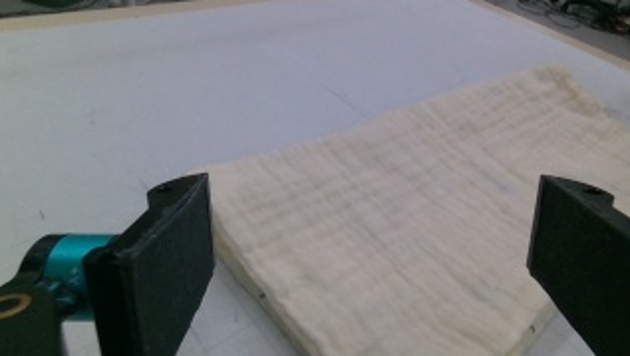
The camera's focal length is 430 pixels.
- How far back from the lens is the spot at 243,122?
A: 471 mm B: 259 mm C: 142 mm
- B
- Compare the depth of the spot at 452,235 and the spot at 529,126; which is closer to the camera?
A: the spot at 529,126 B: the spot at 452,235
- B
- quick q: the spot at 472,313 farther from cam than the spot at 454,235?
A: Yes B: No
- B
- What is the distance between the spot at 40,195 and the spot at 243,122, measured point to point?
A: 67 mm B: 111 mm
- B
- The spot at 66,174: less than 500 mm from camera?
A: No B: Yes
- B
- How far does the camera sit from the spot at 40,195?
A: 193 mm B: 104 mm
- A
- Any idea how far the spot at 529,126 is from the spot at 472,313?
A: 289 mm B: 171 mm C: 488 mm
- B
- If you measured straight from the spot at 454,235 to the spot at 66,174 with a ruler, what would you get?
A: 397 mm B: 187 mm
- B
